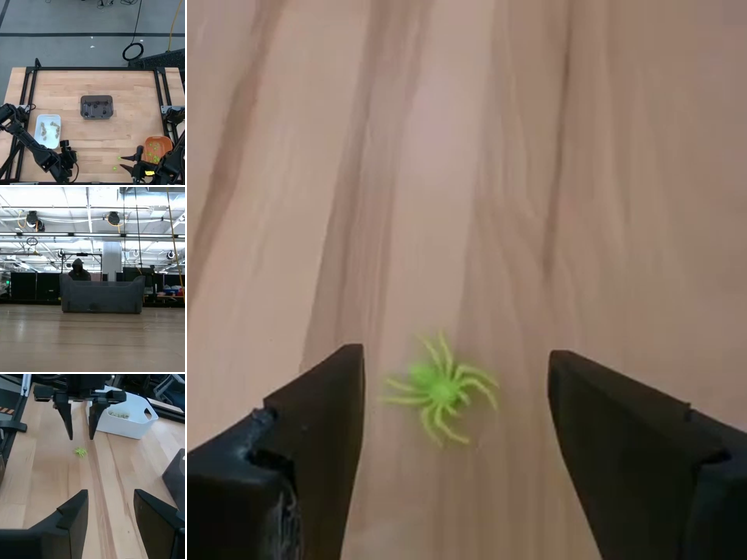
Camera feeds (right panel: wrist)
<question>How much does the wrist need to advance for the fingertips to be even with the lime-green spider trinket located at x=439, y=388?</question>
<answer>Close to 0.022 m.</answer>
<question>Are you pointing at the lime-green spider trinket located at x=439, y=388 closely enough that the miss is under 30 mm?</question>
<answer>Yes.</answer>
